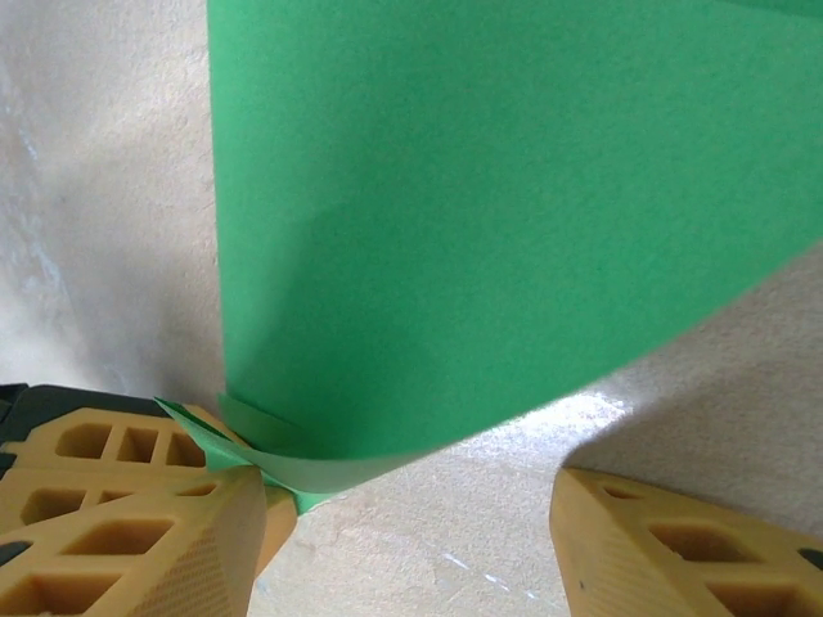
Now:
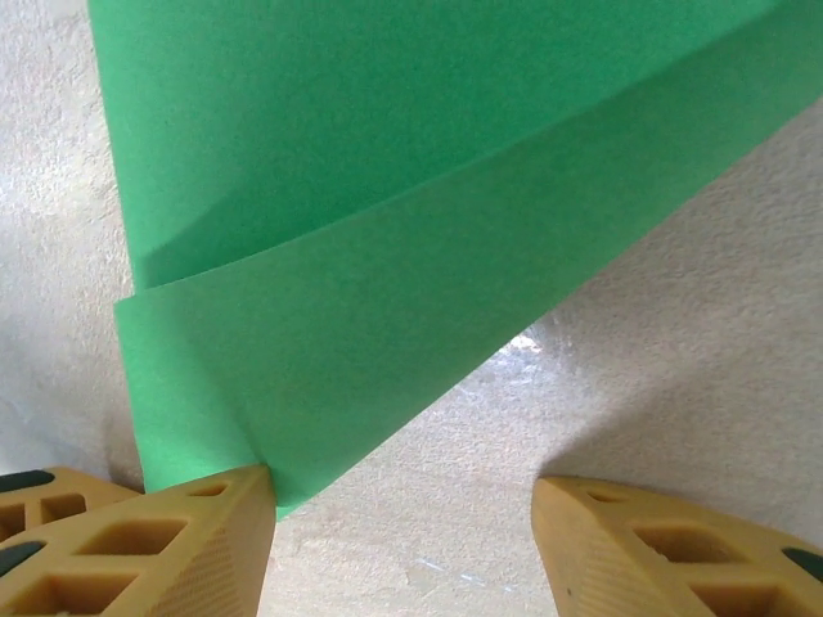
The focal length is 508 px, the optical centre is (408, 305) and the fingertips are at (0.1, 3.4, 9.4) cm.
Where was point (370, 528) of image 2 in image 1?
[402, 517]
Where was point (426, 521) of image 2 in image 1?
[453, 511]
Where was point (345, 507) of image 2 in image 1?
[381, 491]
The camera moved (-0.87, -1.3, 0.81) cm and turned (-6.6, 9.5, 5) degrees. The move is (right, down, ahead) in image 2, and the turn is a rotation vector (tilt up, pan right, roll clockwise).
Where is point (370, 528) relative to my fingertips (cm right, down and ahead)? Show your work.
Same point in image 1: (402, 517)
Lens distortion: small
With the camera's turn undone = (402, 517) rotated by (6.6, -9.5, -5) degrees = (334, 457)
Shift in y = 457 - 528 = -71 px
Pixels from centre = 457 - 305 = 152 px
Depth = (focal length × move down - pixels from centre × move ahead) / shift = (508 × (-1.3) - 152 × 0.81) / (-71) = (-660.4 - 123.12) / (-71) = -783.52 / (-71) = 11.0 cm
Right of the camera = (x - centre x) × depth / focal length = (370 - 408) × 11.0 / 508 = -0.8 cm
Down from the camera = (y - centre y) × depth / focal length = (528 - 305) × 11.0 / 508 = 4.8 cm
Offset = (right, down, depth) - fingertips = (-0.8, 4.8, 11.0) - (0.1, 3.4, 9.4) = (-0.9, 1.4, 1.6) cm
Between the fingers? no
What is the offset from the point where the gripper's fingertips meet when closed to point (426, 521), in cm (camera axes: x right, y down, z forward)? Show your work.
Same point in image 1: (453, 511)
Lens distortion: small
With the camera's turn undone = (453, 511) rotated by (6.6, -9.5, -5) degrees = (383, 444)
Shift in y = 444 - 521 = -77 px
Pixels from centre = 444 - 305 = 139 px
Depth = (focal length × move down - pixels from centre × move ahead) / shift = (508 × (-1.3) - 139 × 0.81) / (-77) = (-660.4 - 112.59) / (-77) = -772.99 / (-77) = 10.0 cm
Right of the camera = (x - centre x) × depth / focal length = (426 - 408) × 10.0 / 508 = 0.4 cm
Down from the camera = (y - centre y) × depth / focal length = (521 - 305) × 10.0 / 508 = 4.3 cm
Offset = (right, down, depth) - fingertips = (0.4, 4.3, 10.0) - (0.1, 3.4, 9.4) = (0.3, 0.9, 0.6) cm
Between the fingers? maybe
